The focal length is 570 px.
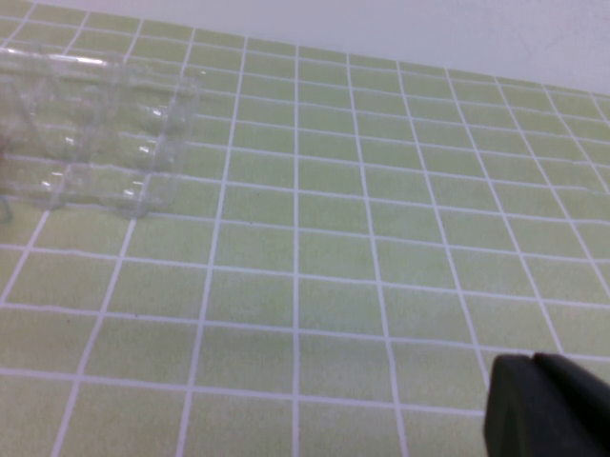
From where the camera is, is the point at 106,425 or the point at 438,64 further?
the point at 438,64

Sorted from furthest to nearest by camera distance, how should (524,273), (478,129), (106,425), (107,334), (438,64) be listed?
(438,64)
(478,129)
(524,273)
(107,334)
(106,425)

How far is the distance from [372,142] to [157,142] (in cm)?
15.6

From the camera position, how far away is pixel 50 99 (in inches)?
15.78

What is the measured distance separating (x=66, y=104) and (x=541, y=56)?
0.41 m

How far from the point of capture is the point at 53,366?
254mm

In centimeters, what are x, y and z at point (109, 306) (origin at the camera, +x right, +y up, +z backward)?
(-9.2, -3.5, -28.3)

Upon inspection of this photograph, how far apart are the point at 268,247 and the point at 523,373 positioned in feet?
0.77

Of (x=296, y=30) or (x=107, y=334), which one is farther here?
(x=296, y=30)

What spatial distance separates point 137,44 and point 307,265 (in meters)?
0.27

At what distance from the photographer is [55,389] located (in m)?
0.25

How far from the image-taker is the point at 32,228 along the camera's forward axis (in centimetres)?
31.3

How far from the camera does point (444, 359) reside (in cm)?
29.4

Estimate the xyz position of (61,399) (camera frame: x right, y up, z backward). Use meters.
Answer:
(-0.099, -0.069, -0.243)

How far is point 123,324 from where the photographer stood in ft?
0.91

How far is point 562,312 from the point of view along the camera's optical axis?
333mm

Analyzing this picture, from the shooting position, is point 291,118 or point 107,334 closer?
point 107,334

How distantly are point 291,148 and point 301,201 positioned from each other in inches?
2.26

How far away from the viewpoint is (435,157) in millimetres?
428

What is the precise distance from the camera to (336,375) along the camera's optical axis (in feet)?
0.91

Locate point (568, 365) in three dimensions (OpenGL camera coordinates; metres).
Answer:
(0.051, -0.024, -0.108)

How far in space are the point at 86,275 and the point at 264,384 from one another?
0.11 metres

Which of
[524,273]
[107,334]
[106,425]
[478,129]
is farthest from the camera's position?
[478,129]
